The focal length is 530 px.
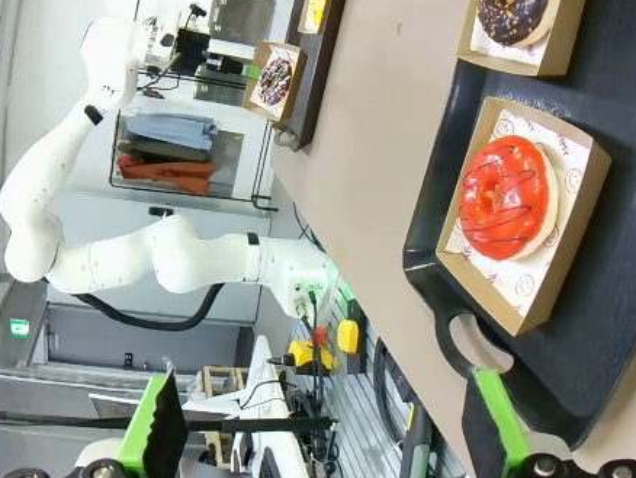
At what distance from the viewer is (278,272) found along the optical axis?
1.17m

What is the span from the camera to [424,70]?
0.58 m

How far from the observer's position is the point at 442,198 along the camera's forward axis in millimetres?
498

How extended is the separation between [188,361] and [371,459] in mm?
4486

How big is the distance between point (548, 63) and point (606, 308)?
0.18 metres

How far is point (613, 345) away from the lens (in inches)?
11.60

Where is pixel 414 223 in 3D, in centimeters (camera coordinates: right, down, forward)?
(9.6, -1.6, 51.5)

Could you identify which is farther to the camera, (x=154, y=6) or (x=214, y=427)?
(x=154, y=6)

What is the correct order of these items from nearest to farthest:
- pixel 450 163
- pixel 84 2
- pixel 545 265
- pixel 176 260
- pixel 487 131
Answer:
pixel 545 265, pixel 487 131, pixel 450 163, pixel 176 260, pixel 84 2

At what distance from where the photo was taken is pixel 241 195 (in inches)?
188.54

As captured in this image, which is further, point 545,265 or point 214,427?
point 214,427

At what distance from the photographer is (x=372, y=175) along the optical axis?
687 millimetres

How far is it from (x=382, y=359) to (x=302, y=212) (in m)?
0.30

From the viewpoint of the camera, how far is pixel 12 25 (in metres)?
3.59

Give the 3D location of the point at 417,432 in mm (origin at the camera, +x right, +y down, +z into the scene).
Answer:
(140, 271, 698)

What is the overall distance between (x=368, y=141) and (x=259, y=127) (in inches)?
158.83

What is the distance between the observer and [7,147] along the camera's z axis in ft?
13.45
